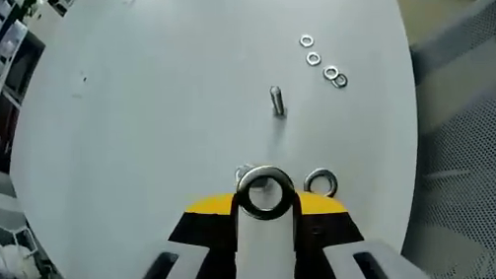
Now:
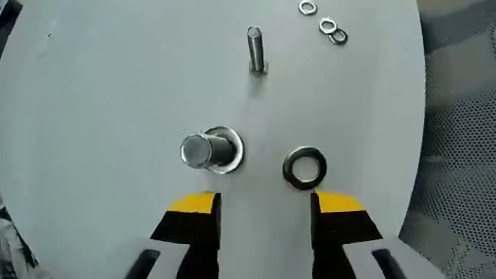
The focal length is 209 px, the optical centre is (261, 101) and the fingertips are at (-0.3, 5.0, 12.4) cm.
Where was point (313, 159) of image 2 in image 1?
[326, 178]
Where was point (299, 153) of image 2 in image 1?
[315, 174]
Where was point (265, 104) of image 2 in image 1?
[288, 140]
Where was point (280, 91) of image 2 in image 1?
[298, 129]
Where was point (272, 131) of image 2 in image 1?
[294, 160]
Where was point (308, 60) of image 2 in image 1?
[317, 103]
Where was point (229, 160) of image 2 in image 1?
[263, 183]
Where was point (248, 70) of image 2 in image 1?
[271, 114]
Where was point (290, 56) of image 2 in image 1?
[302, 101]
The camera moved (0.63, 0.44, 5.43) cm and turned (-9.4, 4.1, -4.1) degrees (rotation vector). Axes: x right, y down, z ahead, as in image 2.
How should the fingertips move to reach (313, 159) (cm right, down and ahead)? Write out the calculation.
Same point in image 1: (326, 178)
Lens distortion: too large to triangulate
Depth: about 16.4 cm
Right of the camera: about 4.3 cm
Down from the camera: about 4.8 cm
Offset = (right, down, depth) - fingertips = (4.3, 4.8, 16.4) - (-0.3, 5.0, 12.4) = (4.6, -0.2, 4.0) cm
If I closed now, would that point be between the fingertips? no
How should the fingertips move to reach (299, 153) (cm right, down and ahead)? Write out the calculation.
Same point in image 1: (315, 174)
Lens distortion: too large to triangulate
Depth: about 16.5 cm
Right of the camera = (x - centre x) * depth / focal length = (299 - 261) * 16.5 / 209 = 3.0 cm
Down from the camera = (y - centre y) * depth / focal length = (153 - 101) * 16.5 / 209 = 4.1 cm
Offset = (right, down, depth) - fingertips = (3.0, 4.1, 16.5) - (-0.3, 5.0, 12.4) = (3.3, -0.9, 4.1) cm
If I closed now, would that point be between the fingertips? no
